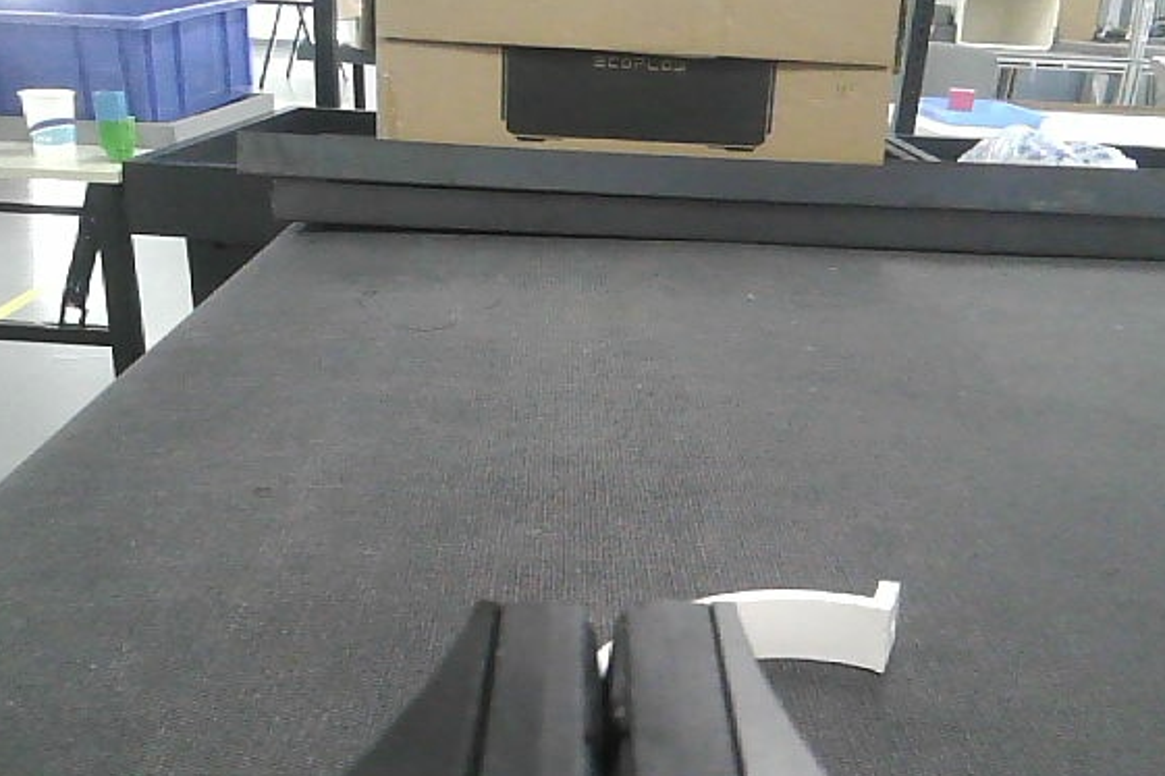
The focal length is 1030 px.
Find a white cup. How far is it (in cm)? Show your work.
Location: (48, 106)
Endpoints: (47, 90), (47, 158)
Span in the image = 158 - 90 = 68 px
Real span ≈ 8.6 cm
Depth = focal length × real span / span in the image = 1030 × 8.6 / 68 = 130.3 cm
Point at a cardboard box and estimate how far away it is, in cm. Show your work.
Location: (445, 92)
Endpoints: (630, 152), (635, 55)
Span in the image = √((635 - 630)² + (152 - 55)²) = 97 px
Real span ≈ 8.3 cm
Depth = focal length × real span / span in the image = 1030 × 8.3 / 97 = 88.1 cm
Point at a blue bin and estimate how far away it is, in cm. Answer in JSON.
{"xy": [167, 48], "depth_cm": 144.7}
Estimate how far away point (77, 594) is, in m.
0.389
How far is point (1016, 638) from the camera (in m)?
0.388
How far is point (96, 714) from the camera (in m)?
0.327
